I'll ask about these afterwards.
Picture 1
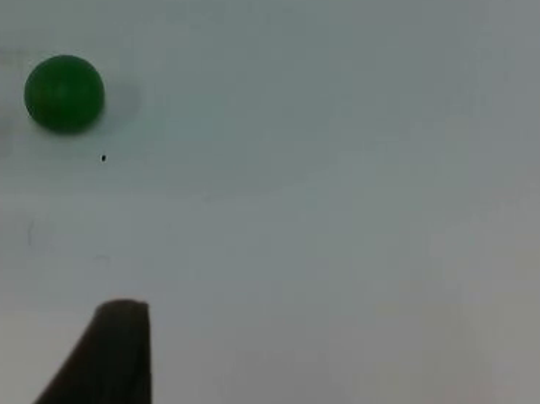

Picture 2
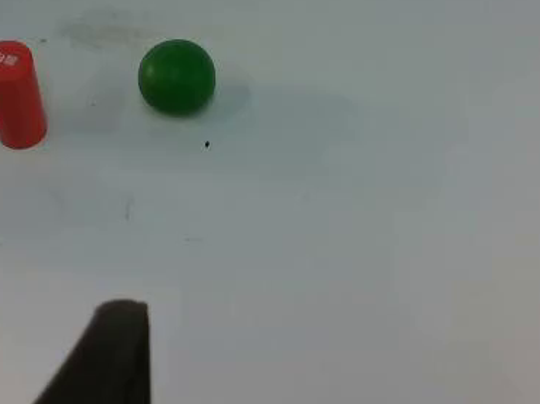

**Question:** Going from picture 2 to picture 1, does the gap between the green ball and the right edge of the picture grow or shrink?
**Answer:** grow

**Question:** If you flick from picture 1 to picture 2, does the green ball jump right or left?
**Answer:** right

